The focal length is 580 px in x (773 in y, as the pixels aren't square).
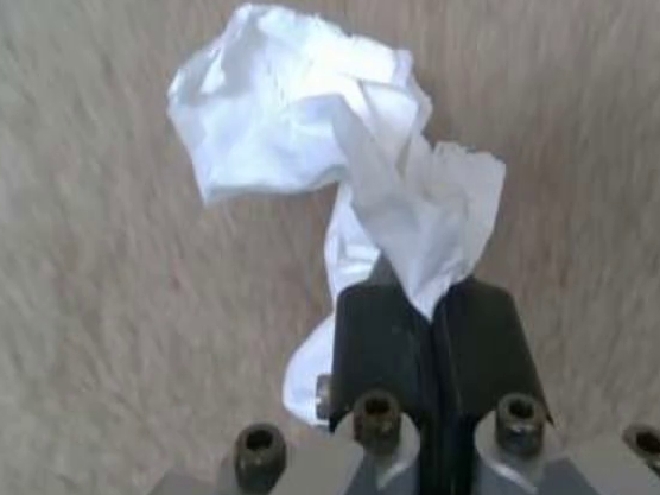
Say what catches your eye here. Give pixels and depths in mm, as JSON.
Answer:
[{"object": "crumpled white tissue", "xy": [328, 139], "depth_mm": 133}]

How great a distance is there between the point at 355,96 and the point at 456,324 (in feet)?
0.154

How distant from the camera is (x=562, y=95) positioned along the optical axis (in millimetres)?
144

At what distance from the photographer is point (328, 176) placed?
5.40 inches

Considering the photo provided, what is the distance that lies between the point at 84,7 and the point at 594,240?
0.138 m

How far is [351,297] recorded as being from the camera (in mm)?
127

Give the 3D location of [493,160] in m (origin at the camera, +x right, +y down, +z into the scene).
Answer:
(0.040, -0.016, 0.141)

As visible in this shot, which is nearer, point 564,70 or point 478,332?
point 478,332

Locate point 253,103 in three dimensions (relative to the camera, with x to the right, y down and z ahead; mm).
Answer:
(-18, -25, 136)

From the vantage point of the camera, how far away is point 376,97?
13.5 centimetres

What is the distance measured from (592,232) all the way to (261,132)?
0.085 metres

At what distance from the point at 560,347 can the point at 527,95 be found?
49 millimetres

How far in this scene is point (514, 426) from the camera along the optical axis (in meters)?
0.091

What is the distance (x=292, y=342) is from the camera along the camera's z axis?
15.0 centimetres

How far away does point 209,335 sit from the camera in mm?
151

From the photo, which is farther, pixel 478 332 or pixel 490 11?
pixel 490 11

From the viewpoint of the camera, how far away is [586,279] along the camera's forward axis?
14.4 cm
